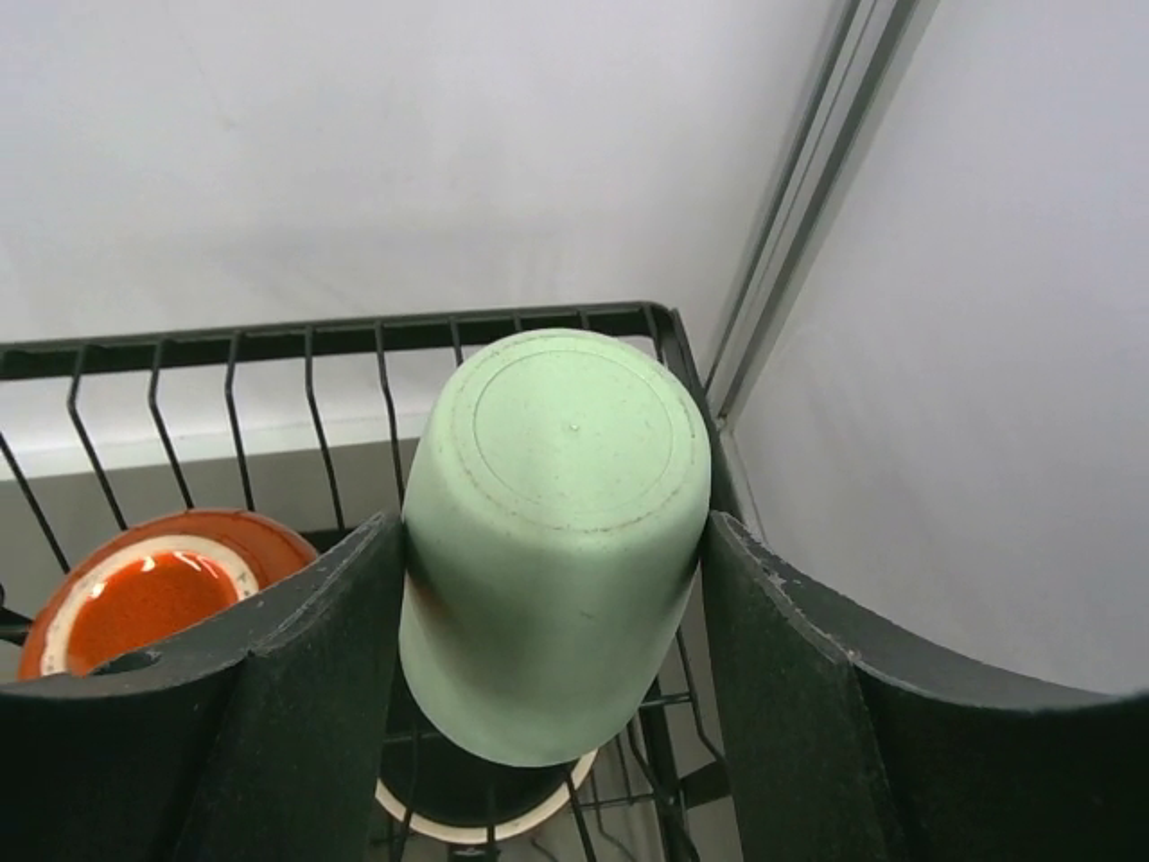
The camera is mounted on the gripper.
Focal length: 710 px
Operator: Suppose the rack at (236,334) gets bumped rightward in the photo. Does that move it toward the centre?
Robot: Yes
Operator: If this photo were printed as a transparency, would the rack at (236,334) appear on the left or right when viewed face-down?
Robot: Right
